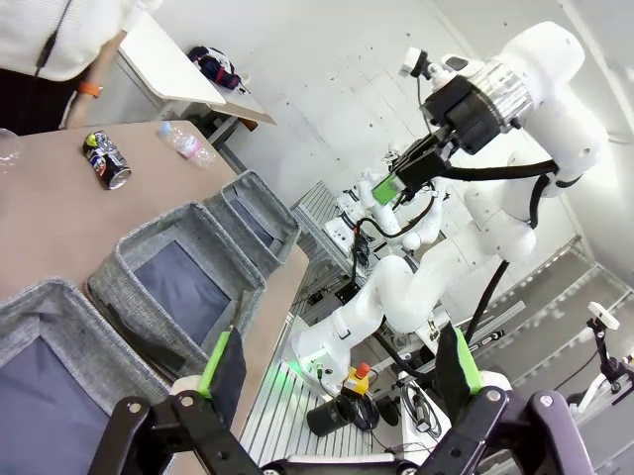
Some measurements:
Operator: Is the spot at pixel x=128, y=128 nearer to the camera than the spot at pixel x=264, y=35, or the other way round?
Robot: spot at pixel x=128, y=128
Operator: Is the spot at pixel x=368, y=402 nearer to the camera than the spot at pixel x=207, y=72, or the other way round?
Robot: spot at pixel x=368, y=402
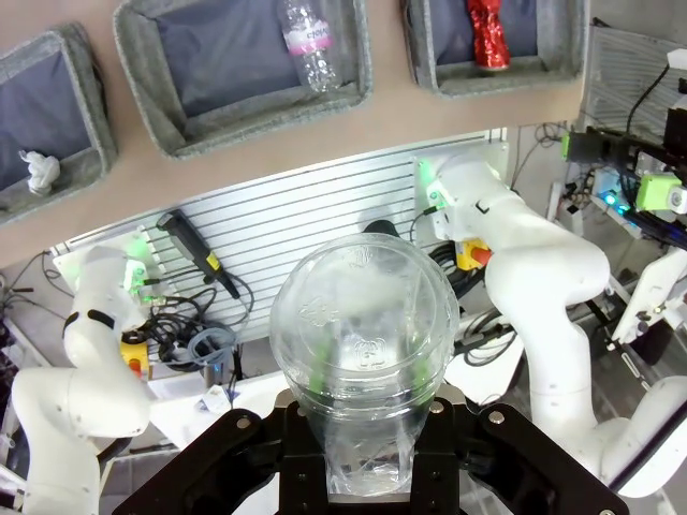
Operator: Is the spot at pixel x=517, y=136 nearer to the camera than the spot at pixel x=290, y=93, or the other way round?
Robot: spot at pixel x=290, y=93
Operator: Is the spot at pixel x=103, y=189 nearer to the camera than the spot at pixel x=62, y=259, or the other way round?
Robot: spot at pixel x=103, y=189
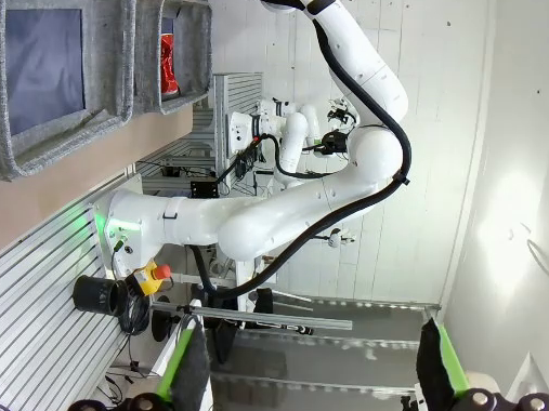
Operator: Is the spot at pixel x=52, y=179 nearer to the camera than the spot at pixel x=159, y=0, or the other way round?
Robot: spot at pixel x=52, y=179
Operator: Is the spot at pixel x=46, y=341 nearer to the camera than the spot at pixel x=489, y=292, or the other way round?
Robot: spot at pixel x=46, y=341
